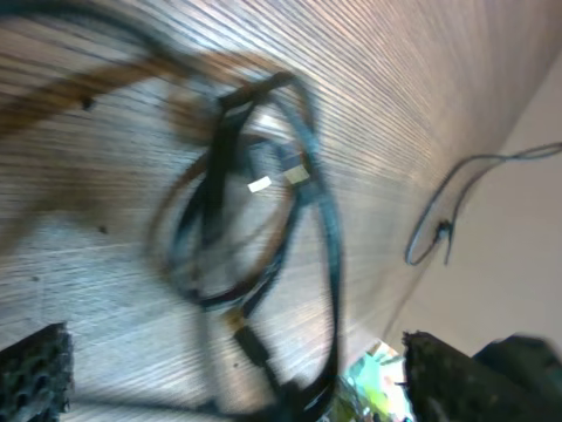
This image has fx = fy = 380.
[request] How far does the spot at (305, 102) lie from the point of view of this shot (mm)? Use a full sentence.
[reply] The z-distance from the camera to the spot at (305, 102) is 185 mm.
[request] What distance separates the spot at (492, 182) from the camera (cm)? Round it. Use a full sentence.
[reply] The distance between the lens and the spot at (492, 182) is 84 cm.
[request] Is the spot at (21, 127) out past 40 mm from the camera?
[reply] Yes.
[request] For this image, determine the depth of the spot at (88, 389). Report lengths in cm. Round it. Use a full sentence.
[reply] From where the picture was taken, the spot at (88, 389) is about 16 cm away.
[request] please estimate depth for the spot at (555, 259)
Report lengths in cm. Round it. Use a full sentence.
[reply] The spot at (555, 259) has a depth from the camera of 79 cm.
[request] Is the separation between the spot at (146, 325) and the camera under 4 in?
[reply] No.
